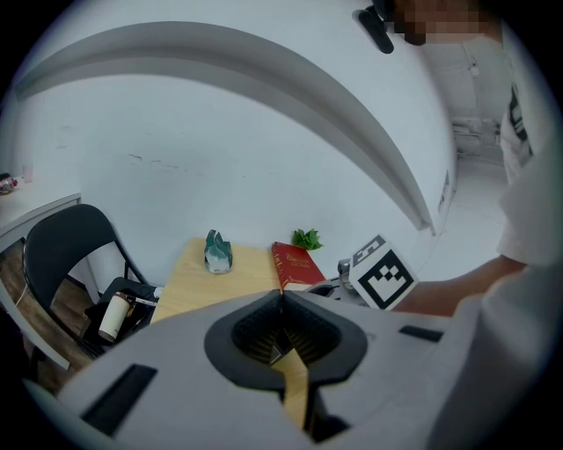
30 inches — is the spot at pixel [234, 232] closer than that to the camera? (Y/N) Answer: Y
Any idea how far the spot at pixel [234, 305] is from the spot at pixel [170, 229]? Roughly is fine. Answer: 24 inches
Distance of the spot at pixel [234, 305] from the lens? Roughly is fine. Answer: 3 inches
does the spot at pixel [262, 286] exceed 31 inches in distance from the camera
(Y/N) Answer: N
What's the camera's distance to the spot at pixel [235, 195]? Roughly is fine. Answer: 20 inches
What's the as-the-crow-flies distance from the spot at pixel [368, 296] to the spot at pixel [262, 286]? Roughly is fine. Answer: 14 inches
